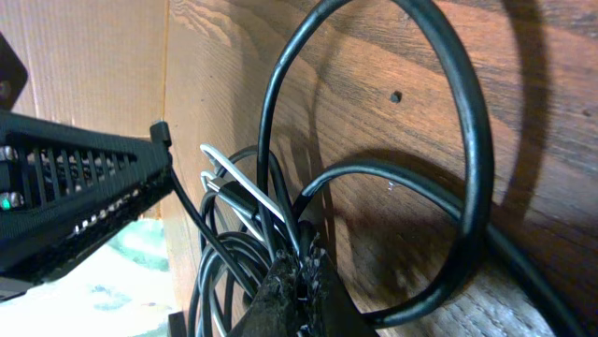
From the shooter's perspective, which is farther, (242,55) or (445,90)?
(242,55)

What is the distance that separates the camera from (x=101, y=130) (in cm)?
63.2

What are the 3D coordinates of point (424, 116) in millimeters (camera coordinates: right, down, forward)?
(33, -13, 78)

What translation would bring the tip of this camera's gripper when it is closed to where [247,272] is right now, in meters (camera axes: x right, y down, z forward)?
(-0.021, 0.011, 0.038)

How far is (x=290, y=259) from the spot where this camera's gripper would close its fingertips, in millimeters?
10

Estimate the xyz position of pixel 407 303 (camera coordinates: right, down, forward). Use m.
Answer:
(0.029, 0.035, 0.077)

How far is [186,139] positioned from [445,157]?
0.38 meters

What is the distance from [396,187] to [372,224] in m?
0.02

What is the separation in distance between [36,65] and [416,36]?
693 millimetres

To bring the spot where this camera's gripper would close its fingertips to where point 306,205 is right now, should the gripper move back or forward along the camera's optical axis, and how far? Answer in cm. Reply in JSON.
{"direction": "forward", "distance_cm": 2.5}

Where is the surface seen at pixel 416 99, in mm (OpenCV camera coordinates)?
(32, -18, 80)

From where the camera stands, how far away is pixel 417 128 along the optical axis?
0.08m

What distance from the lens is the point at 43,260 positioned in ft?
0.37

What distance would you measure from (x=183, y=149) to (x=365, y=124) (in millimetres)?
374

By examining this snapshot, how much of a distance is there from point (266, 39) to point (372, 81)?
94 millimetres

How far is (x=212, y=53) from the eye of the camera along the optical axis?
27.6 cm

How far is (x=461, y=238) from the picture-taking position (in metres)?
0.06

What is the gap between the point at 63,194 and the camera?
12.3cm

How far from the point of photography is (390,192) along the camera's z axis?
0.290ft

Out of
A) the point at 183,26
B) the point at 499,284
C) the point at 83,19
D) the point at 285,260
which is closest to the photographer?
the point at 499,284

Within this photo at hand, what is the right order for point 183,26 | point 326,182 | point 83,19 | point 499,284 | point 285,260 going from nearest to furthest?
point 499,284 < point 285,260 < point 326,182 < point 183,26 < point 83,19

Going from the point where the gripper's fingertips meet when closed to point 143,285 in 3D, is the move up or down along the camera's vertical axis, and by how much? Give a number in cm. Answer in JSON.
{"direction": "down", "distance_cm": 30.2}

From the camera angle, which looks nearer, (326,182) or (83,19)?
(326,182)

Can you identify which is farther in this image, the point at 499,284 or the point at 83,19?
the point at 83,19

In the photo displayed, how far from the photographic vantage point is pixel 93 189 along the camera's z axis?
4.91 inches

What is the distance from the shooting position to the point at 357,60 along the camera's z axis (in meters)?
0.10

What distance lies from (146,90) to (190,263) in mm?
414
